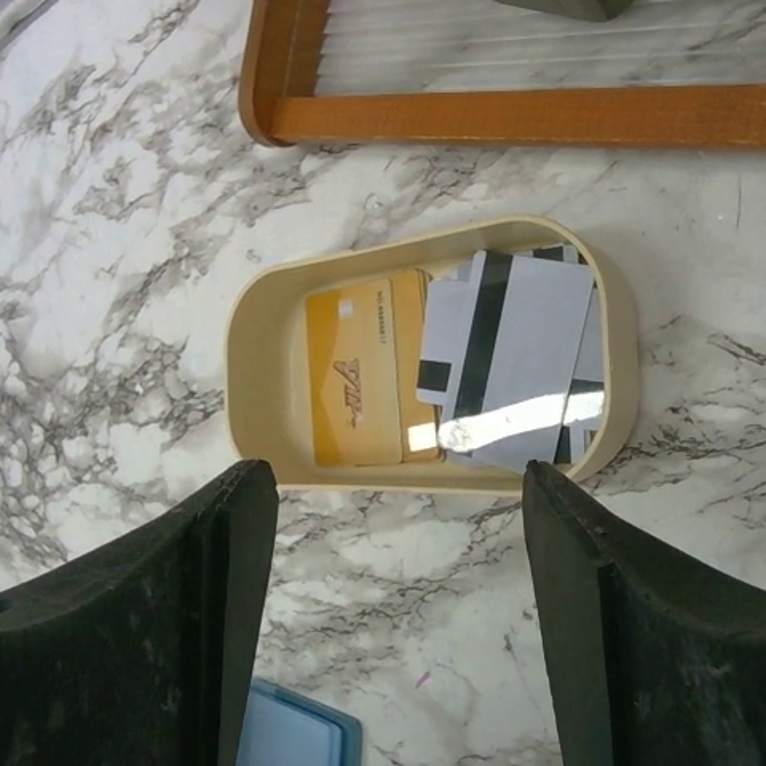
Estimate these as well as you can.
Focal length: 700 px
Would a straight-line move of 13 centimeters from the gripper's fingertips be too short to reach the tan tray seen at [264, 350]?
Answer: yep
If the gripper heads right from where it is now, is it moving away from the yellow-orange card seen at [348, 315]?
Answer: yep
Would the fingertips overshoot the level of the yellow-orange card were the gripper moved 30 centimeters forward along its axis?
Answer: yep
